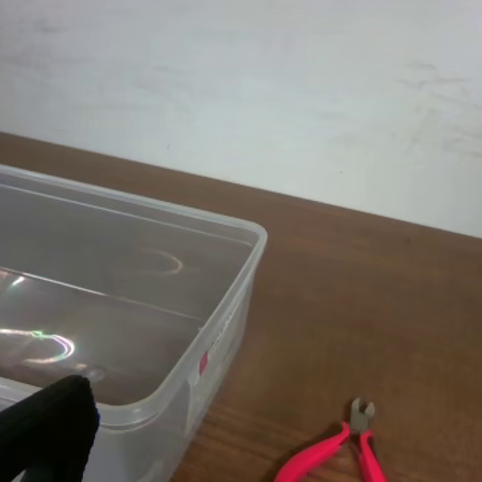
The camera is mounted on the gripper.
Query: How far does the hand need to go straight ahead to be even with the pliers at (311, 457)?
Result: approximately 12.1 centimeters
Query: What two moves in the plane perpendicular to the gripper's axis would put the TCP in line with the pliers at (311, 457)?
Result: right by 0.5 centimeters, down by 16.9 centimeters
